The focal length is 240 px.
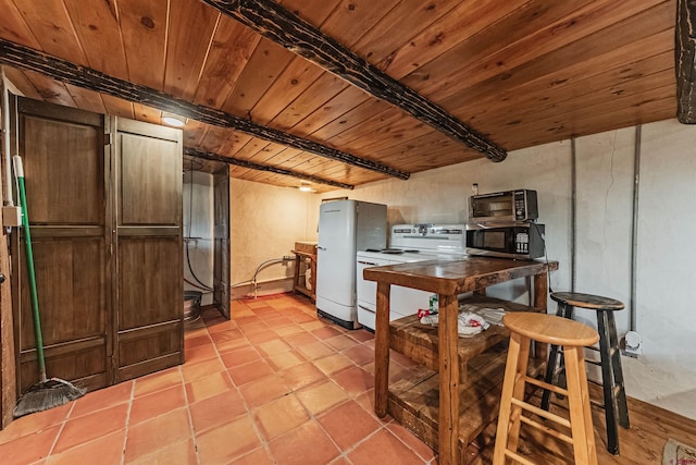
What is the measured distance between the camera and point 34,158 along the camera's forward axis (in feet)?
5.22

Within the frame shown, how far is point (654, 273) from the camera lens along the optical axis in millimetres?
1763

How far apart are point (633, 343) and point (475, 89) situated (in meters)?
2.15

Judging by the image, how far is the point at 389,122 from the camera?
6.31 feet

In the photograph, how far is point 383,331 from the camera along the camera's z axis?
1515 millimetres

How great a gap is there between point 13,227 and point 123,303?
77 cm

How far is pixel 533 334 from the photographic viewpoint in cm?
106

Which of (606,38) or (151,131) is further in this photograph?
(151,131)

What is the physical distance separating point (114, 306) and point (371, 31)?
8.13 ft

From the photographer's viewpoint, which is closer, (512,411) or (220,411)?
(512,411)

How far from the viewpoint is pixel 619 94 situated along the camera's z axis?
1.46 meters

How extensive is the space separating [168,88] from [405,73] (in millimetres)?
1452

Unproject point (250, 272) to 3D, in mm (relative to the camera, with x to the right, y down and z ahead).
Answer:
(-1716, 710, 4312)

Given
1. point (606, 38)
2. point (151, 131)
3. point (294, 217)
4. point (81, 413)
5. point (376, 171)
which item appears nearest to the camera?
point (606, 38)

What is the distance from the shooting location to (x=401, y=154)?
266 centimetres

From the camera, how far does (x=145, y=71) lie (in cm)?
137

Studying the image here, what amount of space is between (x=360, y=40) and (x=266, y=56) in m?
0.48

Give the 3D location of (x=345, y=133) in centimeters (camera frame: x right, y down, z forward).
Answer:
(-2, -88, 217)

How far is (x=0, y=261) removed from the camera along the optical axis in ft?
4.53

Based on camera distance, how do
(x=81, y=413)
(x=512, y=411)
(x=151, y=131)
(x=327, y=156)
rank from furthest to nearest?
1. (x=327, y=156)
2. (x=151, y=131)
3. (x=81, y=413)
4. (x=512, y=411)

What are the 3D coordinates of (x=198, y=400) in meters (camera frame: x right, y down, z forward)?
(-1.05, 1.17, 1.71)

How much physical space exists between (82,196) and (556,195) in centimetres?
380

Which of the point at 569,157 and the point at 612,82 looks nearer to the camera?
the point at 612,82
